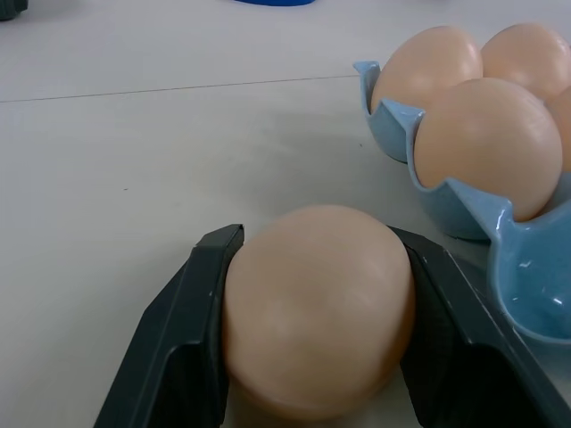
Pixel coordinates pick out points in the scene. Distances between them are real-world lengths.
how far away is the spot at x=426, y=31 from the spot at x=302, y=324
11.9 cm
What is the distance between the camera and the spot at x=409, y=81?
12.1 cm
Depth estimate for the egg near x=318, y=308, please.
6.3 cm
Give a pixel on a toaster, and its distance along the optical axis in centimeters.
There isn't a toaster in this view.
